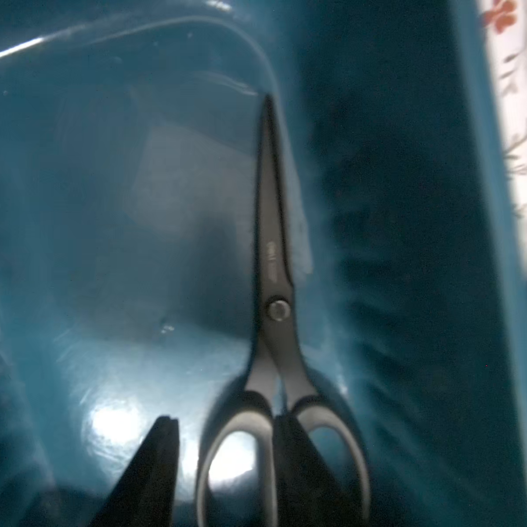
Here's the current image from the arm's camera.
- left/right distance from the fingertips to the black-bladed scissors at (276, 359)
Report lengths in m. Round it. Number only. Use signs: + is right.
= +0.02
